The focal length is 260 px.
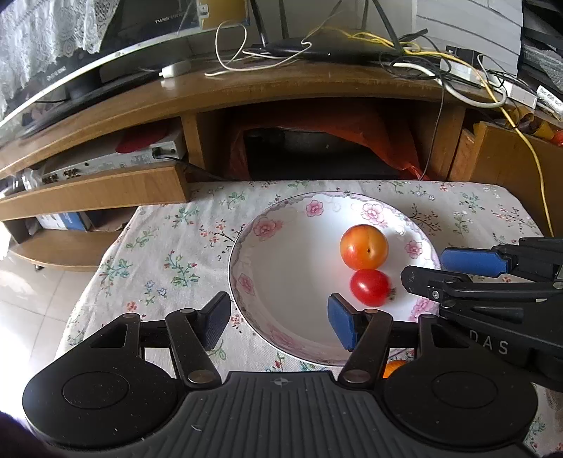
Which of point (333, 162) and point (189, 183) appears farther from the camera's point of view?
point (333, 162)

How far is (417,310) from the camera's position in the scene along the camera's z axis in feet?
0.611

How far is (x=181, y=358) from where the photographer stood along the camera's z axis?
0.068 meters

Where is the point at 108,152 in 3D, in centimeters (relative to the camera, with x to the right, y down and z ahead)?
(-27.1, -13.5, 33.3)

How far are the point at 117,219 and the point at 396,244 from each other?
571mm

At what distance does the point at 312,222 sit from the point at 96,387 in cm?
24.9

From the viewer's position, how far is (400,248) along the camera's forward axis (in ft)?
0.785

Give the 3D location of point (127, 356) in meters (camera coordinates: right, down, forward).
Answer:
(-0.045, 0.035, 0.062)

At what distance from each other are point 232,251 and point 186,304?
0.066m

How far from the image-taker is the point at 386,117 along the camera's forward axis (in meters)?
0.473

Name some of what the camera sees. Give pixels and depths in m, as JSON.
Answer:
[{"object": "floral tablecloth", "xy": [165, 254], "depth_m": 0.269}]

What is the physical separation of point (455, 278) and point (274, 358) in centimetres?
14.2

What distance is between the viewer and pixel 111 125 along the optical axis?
252 millimetres

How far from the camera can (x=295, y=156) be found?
42.1cm

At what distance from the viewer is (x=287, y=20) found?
1.466 feet

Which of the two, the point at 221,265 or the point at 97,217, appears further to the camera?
the point at 97,217

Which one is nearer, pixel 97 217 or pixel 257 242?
pixel 257 242

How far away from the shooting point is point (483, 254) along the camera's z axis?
14.0cm
